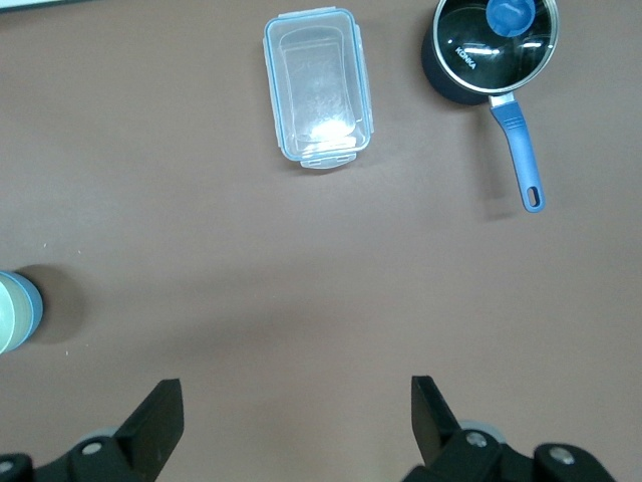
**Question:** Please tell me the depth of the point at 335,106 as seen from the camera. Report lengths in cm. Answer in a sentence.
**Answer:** The range from the camera to the point at 335,106 is 57.8 centimetres.

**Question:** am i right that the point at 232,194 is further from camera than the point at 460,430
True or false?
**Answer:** True.

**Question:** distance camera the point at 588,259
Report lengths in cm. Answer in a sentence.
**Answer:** The camera depth at the point at 588,259 is 63.6 centimetres.

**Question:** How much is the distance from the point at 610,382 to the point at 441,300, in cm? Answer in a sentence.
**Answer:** The distance from the point at 610,382 to the point at 441,300 is 32.4 centimetres.

